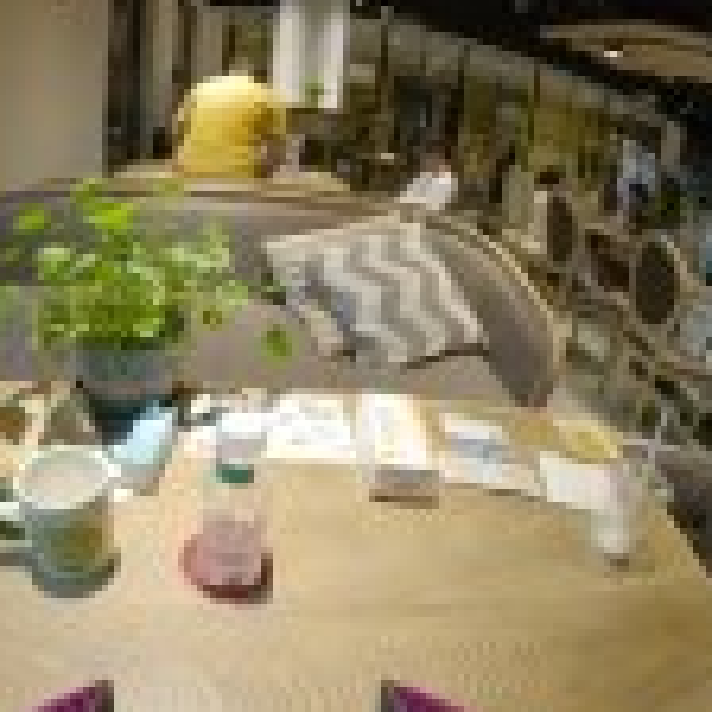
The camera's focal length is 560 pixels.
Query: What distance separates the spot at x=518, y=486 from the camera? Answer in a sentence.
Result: The depth of the spot at x=518, y=486 is 69.3 cm.
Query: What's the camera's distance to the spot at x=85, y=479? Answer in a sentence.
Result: Measured from the camera, the spot at x=85, y=479 is 45.2 cm away.
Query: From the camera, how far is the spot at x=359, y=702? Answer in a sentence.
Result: Relative to the camera, the spot at x=359, y=702 sits at a depth of 38.0 cm.
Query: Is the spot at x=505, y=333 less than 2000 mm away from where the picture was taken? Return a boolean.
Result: true
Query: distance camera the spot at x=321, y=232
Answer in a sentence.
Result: The z-distance from the camera to the spot at x=321, y=232 is 159.3 cm.
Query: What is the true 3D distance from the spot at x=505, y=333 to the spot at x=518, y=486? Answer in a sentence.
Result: Between the spot at x=505, y=333 and the spot at x=518, y=486, the distance is 86.9 cm.
